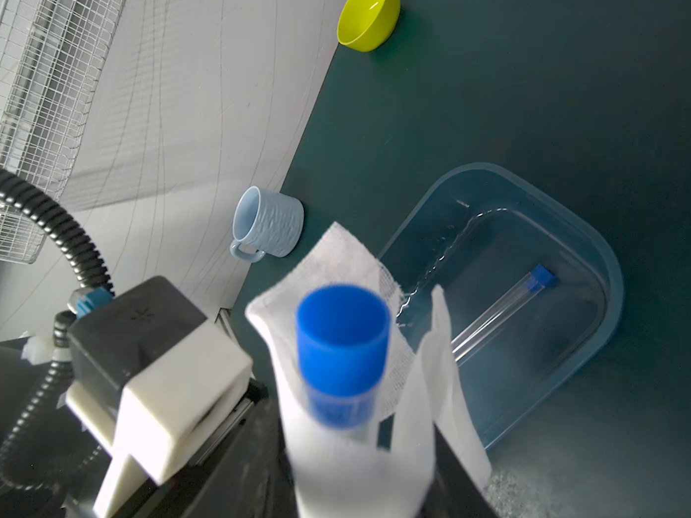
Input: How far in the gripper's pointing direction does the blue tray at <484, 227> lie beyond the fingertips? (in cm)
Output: 22.5 cm
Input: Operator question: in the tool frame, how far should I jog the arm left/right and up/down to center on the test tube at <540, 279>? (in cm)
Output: right: 16.5 cm; down: 6.3 cm
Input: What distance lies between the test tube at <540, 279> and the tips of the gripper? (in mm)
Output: 239 mm
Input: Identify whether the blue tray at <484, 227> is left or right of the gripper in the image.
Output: right
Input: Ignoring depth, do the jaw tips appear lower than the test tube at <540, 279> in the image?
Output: yes
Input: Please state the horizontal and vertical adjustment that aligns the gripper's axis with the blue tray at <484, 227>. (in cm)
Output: right: 14.4 cm; down: 5.2 cm
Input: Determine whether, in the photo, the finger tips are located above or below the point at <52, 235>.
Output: below
